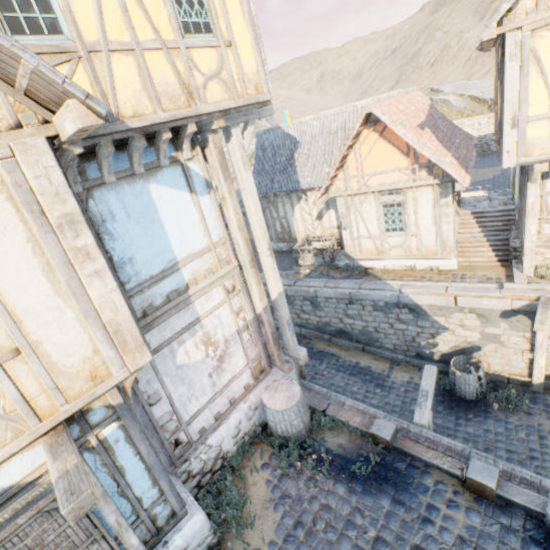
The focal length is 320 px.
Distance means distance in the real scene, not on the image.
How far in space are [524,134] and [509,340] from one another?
20.6 feet

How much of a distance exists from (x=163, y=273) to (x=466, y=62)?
94532mm

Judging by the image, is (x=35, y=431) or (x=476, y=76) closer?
(x=35, y=431)

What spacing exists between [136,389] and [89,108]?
14.6 ft

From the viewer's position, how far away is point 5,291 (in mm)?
3193

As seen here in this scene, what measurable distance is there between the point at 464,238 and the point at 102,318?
42.9 ft

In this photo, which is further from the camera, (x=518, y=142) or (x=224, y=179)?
(x=518, y=142)

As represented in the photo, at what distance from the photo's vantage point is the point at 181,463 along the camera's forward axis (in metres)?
6.39

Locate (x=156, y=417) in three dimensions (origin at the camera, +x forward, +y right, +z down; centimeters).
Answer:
(591, -221, 264)

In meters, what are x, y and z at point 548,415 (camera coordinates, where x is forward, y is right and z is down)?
(10.12, 8.08, 4.15)

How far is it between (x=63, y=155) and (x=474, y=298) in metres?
11.4

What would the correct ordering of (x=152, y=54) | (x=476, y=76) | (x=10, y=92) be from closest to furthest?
(x=10, y=92)
(x=152, y=54)
(x=476, y=76)

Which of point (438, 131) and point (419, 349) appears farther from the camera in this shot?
point (438, 131)

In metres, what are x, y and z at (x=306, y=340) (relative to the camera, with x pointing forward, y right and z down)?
(14.66, 1.35, 2.92)

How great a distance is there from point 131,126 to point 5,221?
7.03 ft

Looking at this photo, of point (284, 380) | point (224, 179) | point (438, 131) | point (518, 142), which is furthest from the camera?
point (438, 131)

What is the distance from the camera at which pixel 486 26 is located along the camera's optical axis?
6917 mm

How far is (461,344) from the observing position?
1162 centimetres

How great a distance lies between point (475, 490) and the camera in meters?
5.72

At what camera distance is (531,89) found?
768 centimetres

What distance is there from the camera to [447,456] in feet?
20.5

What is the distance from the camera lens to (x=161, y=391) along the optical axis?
5934mm

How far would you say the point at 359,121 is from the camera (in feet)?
34.0
